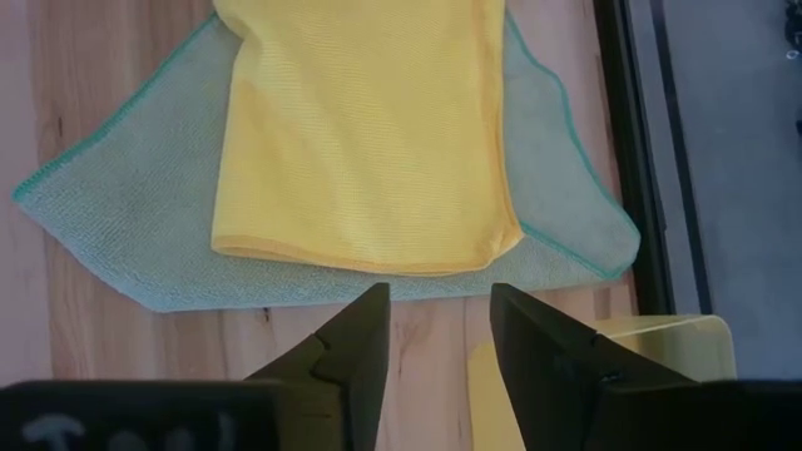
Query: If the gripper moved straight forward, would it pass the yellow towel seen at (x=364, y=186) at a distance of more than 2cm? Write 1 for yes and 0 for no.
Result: 1
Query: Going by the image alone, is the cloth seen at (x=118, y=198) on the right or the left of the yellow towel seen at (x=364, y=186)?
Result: Left
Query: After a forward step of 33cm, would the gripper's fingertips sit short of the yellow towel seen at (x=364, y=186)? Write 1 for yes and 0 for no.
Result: 0
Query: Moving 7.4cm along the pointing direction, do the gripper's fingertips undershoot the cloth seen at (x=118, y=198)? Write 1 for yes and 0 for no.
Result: 1
